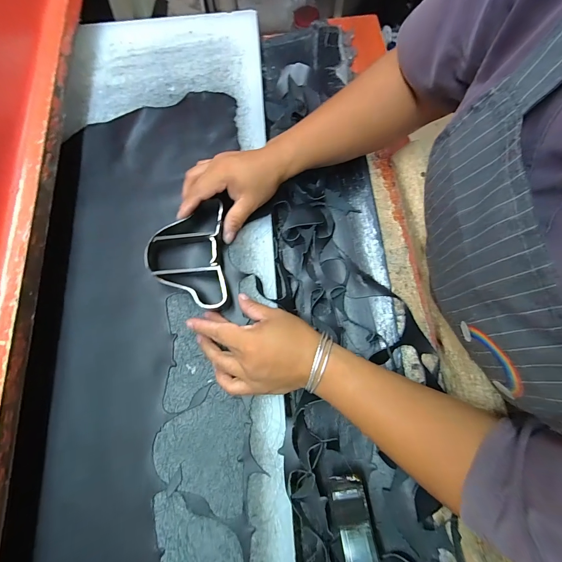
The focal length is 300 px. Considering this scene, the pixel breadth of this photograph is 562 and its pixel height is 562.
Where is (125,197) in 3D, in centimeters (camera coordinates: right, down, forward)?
(-21.6, -11.6, 41.1)

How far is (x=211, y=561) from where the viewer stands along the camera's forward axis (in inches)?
11.48

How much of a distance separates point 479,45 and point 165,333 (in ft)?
1.330

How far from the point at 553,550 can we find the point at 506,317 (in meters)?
0.150

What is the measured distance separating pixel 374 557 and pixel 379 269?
0.987ft

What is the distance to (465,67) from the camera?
0.850 feet

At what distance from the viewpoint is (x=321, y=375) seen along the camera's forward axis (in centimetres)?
29.5

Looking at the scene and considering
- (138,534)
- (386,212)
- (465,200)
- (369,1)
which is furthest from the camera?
(369,1)

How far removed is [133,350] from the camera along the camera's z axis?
13.93 inches

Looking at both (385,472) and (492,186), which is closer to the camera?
(492,186)

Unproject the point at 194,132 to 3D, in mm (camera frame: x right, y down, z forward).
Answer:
(-129, -222, 444)

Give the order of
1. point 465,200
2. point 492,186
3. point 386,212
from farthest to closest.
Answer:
point 386,212 → point 465,200 → point 492,186

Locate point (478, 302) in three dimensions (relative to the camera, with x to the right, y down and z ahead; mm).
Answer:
(144, 16, 216)

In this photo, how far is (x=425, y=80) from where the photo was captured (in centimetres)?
30.5

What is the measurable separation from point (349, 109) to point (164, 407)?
1.337ft

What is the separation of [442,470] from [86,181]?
543 millimetres

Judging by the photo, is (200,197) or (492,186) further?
(200,197)

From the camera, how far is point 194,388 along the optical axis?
33.6cm

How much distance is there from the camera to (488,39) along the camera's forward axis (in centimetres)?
22.3

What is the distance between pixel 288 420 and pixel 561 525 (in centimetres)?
22.0

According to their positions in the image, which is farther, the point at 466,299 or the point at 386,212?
the point at 386,212

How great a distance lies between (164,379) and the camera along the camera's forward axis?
340mm

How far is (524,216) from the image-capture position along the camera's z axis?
0.575ft
